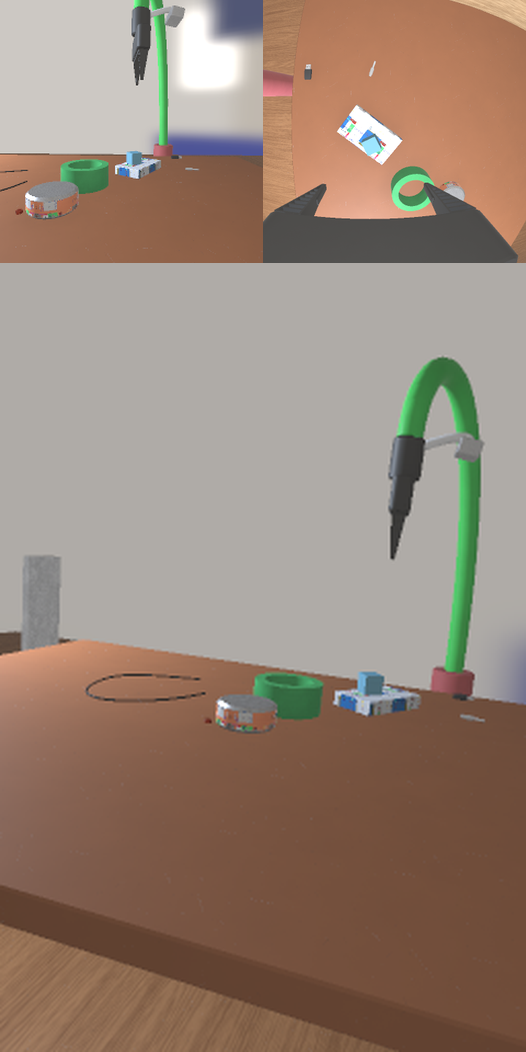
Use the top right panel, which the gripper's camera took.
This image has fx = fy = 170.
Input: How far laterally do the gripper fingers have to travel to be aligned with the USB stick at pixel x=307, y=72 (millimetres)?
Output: Left 162 mm.
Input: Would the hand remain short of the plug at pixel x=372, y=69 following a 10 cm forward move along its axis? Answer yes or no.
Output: Yes.
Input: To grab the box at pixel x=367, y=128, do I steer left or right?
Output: Left.
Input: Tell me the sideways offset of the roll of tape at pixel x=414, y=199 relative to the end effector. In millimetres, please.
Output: Right 108 mm.
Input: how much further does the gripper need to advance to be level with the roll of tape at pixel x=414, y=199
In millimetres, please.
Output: Roughly 230 mm.
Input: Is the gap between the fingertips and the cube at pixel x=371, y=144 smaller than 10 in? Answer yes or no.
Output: Yes.
